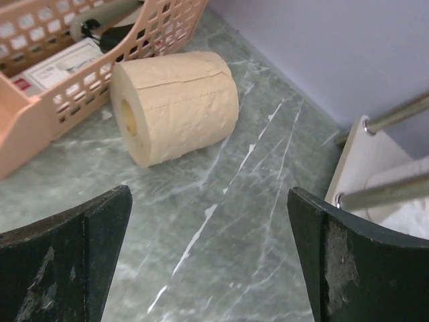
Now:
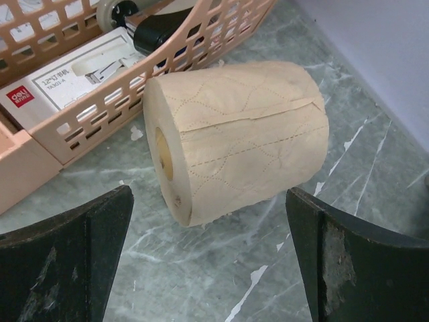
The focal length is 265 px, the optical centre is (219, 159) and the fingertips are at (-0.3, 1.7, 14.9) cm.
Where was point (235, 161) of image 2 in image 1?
[175, 108]
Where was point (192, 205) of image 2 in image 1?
[150, 138]
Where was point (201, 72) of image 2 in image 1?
[148, 58]
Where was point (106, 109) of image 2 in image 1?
[85, 90]
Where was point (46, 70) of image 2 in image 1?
[37, 67]
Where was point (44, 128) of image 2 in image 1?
[47, 94]
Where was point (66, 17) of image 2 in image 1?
[48, 31]
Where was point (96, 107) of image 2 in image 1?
[78, 85]
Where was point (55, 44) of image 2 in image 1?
[40, 52]
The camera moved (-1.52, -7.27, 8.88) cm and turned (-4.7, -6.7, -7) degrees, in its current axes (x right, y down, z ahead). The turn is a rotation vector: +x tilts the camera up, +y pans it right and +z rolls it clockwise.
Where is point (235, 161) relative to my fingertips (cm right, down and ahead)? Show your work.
Same point in image 1: (175, 108)
Lens distortion: small
Corrected for the turn = (175, 108) rotated by (4.7, 6.7, 7) degrees = (214, 83)
Disparity in y = 83 − 161 = -78 px
Pixels from centre = 83 − 159 = -76 px
Depth = (focal length × move down − pixels from centre × move ahead) / disparity = (265 × (-7.27) − (-76) × 8.88) / (-78) = (-1926.55 − (-674.88)) / (-78) = -1251.67 / (-78) = 16.0 cm
Right of the camera = (x − centre x) × depth / focal length = (235 − 219) × 16.0 / 265 = 1.0 cm
Down from the camera = (y − centre y) × depth / focal length = (161 − 159) × 16.0 / 265 = 0.1 cm
Offset = (right, down, depth) − fingertips = (1.0, 0.1, 16.0) − (-0.3, 1.7, 14.9) = (1.3, -1.6, 1.1) cm
Would closing now pinch that exact spot? no
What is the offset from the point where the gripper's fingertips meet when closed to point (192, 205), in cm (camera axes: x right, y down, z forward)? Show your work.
Same point in image 1: (150, 138)
Lens distortion: small
Corrected for the turn = (150, 138) rotated by (4.7, 6.7, 7) degrees = (186, 110)
Disparity in y = 110 − 205 = -95 px
Pixels from centre = 110 − 159 = -49 px
Depth = (focal length × move down − pixels from centre × move ahead) / disparity = (265 × (-7.27) − (-49) × 8.88) / (-95) = (-1926.55 − (-435.12)) / (-95) = -1491.43 / (-95) = 15.7 cm
Right of the camera = (x − centre x) × depth / focal length = (192 − 219) × 15.7 / 265 = -1.6 cm
Down from the camera = (y − centre y) × depth / focal length = (205 − 159) × 15.7 / 265 = 2.7 cm
Offset = (right, down, depth) − fingertips = (-1.6, 2.7, 15.7) − (-0.3, 1.7, 14.9) = (-1.3, 1.0, 0.8) cm
Would closing now pinch that exact spot? maybe
